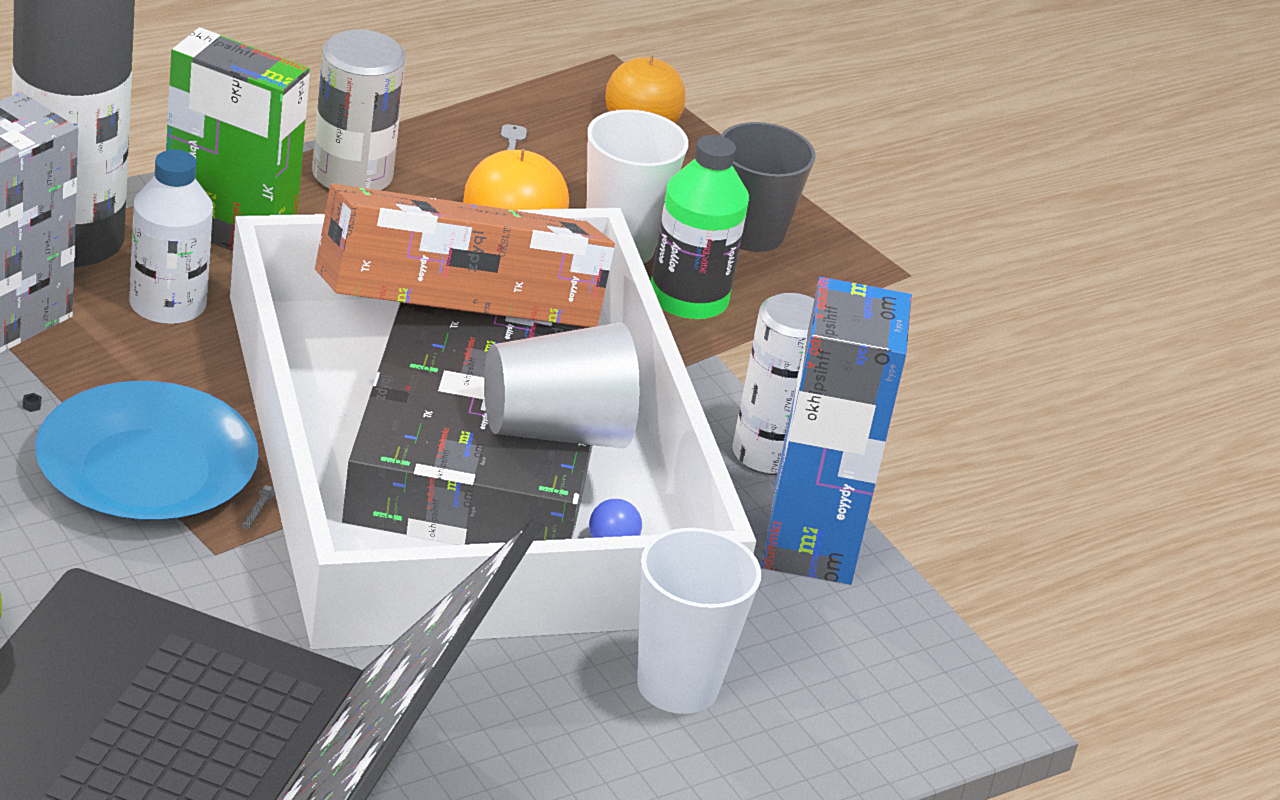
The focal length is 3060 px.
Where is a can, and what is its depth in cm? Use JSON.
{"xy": [358, 110], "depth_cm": 242.2}
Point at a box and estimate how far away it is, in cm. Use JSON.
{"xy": [463, 256], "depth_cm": 222.6}
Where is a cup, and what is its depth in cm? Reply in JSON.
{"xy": [565, 387], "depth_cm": 212.2}
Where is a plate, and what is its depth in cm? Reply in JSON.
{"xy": [146, 450], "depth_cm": 217.8}
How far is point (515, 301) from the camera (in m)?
2.248
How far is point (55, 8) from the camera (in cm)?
220.8
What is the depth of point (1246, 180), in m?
4.479
